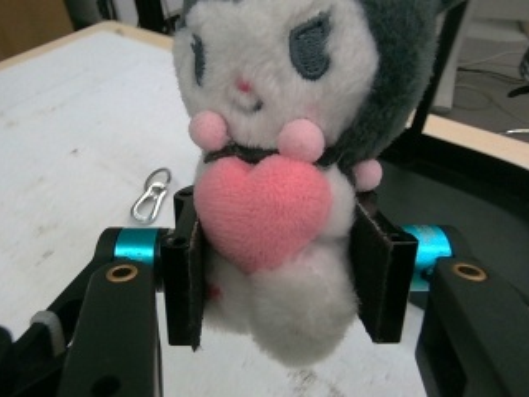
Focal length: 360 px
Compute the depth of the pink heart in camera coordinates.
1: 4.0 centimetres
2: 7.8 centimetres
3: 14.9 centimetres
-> 2
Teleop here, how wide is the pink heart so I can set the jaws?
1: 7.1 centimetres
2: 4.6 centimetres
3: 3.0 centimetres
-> 3
